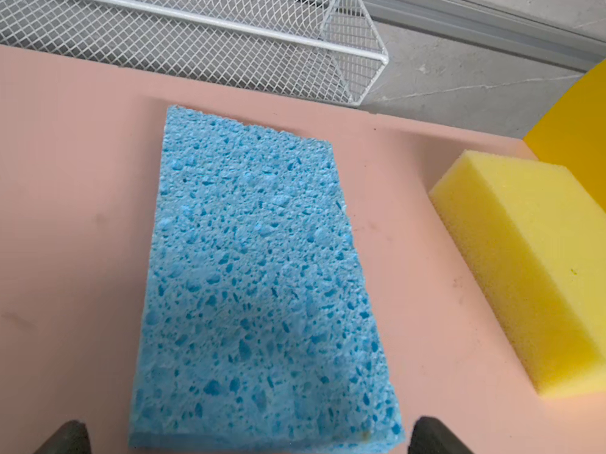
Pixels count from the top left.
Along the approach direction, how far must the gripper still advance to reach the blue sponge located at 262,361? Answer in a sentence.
In the gripper's forward direction, the gap from the tips to the blue sponge located at 262,361 measures 2.1 centimeters.

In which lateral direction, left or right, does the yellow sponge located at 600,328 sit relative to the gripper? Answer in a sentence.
Relative to the gripper, the yellow sponge located at 600,328 is on the right.

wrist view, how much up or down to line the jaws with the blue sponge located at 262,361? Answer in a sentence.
The gripper's vertical error to the blue sponge located at 262,361, expressed in its own frame, is 0.5 centimeters up.

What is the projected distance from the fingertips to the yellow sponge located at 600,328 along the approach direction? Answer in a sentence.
Along the tool axis, the yellow sponge located at 600,328 sits beyond the tool tip by 5.0 centimeters.

